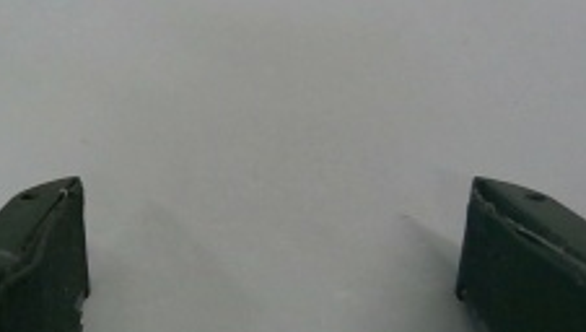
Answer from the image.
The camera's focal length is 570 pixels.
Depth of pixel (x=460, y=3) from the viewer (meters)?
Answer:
0.153 m
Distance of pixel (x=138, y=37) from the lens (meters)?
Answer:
0.137 m
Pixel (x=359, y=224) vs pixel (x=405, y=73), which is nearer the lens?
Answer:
pixel (x=359, y=224)
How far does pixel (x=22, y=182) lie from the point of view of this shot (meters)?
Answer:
0.114 m
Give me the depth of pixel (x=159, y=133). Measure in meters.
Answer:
0.124 m
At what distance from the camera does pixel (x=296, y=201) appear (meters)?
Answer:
0.120 m
